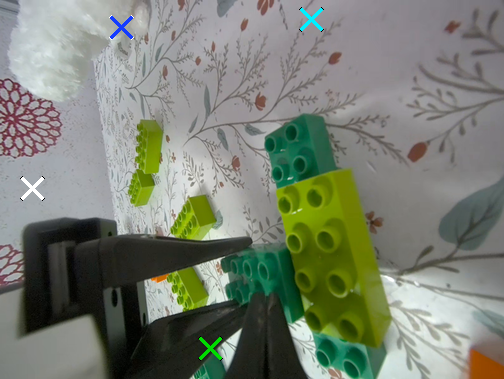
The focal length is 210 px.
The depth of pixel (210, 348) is 11.5 cm.
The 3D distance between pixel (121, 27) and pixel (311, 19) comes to 27.5 cm.
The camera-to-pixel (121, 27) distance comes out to 27.7 cm.
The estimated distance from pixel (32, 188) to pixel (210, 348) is 71.1 cm.
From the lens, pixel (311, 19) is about 11.6 cm away.
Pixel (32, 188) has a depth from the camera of 57.7 cm.
